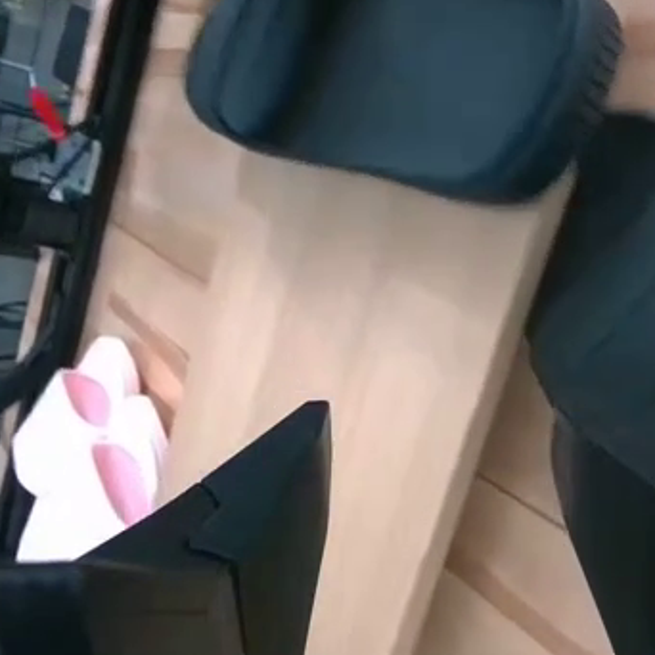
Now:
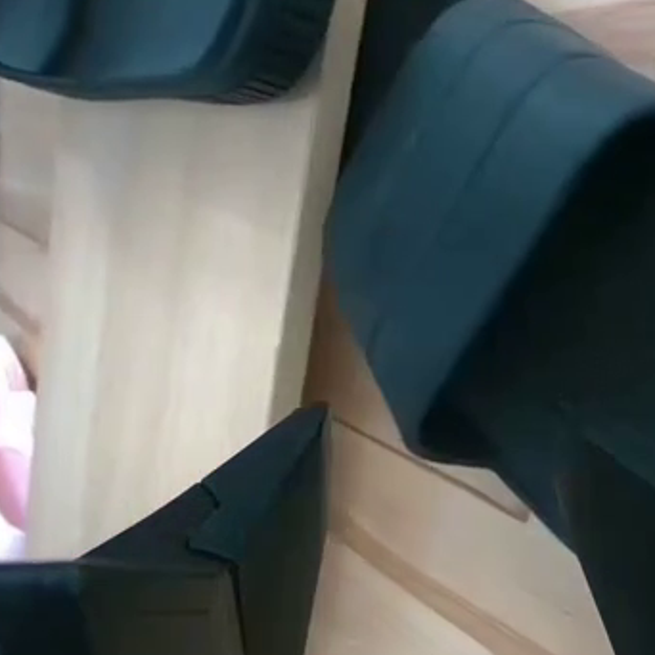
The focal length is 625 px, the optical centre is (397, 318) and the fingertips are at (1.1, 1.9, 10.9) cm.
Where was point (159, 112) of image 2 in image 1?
[356, 184]
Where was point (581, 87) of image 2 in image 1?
out of view
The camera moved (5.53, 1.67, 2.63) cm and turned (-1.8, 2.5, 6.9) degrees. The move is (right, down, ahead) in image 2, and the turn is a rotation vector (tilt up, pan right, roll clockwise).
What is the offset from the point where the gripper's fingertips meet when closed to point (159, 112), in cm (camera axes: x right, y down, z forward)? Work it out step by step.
In image 1: (356, 184)
Lens distortion: small
With the camera's turn undone = (356, 184) rotated by (1.8, -2.5, -6.9) degrees = (311, 170)
Parallax in x = 311 - 159 = 152 px
Pixels from centre = 311 - 397 = -86 px
Depth = (focal length × move right - pixels from centre × move ahead) / parallax = (625 × 5.53 - (-86) × 2.63) / 152 = (3456.25 - (-226.18)) / 152 = 3682.43 / 152 = 24.2 cm
Right of the camera = (x - centre x) × depth / focal length = (159 - 397) × 24.2 / 625 = -9.2 cm
Down from the camera = (y - centre y) × depth / focal length = (112 - 318) × 24.2 / 625 = -8.0 cm
From the fingertips = (right, down, depth) - fingertips = (-9.2, -8.0, 24.2) - (1.1, 1.9, 10.9) = (-10.3, -9.9, 13.3) cm
Between the fingers? no
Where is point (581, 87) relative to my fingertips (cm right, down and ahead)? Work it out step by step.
In image 1: out of view, so can't triangulate
Estimated depth ≈ 11.7 cm
Right of the camera = (x - centre x) × depth / focal length = (581 - 397) × 11.7 / 625 = 3.4 cm
Down from the camera = (y - centre y) × depth / focal length = (87 - 318) × 11.7 / 625 = -4.3 cm
From the fingertips = (right, down, depth) - fingertips = (3.4, -4.3, 11.7) - (1.1, 1.9, 10.9) = (2.3, -6.2, 0.8) cm
Between the fingers? no
